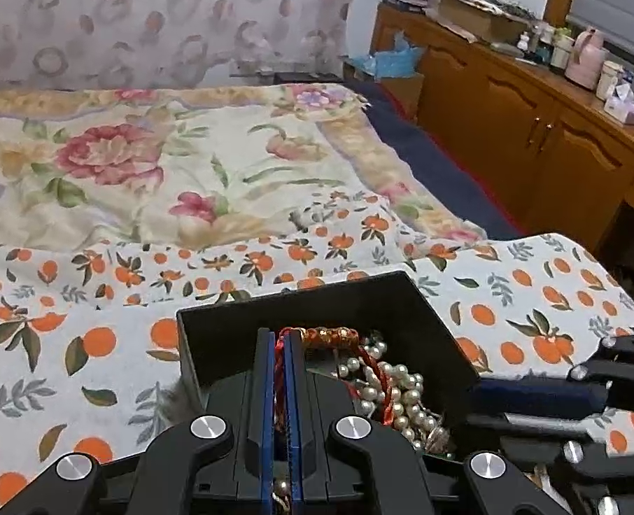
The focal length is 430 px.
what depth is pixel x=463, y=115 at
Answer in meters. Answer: 1.638 meters
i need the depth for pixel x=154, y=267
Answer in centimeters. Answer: 63.8 centimeters
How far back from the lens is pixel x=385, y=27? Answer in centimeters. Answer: 196.4 centimeters
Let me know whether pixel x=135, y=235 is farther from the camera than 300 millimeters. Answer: Yes
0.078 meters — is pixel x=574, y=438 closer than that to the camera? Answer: No
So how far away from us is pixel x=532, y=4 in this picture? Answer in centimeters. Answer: 157.2 centimeters
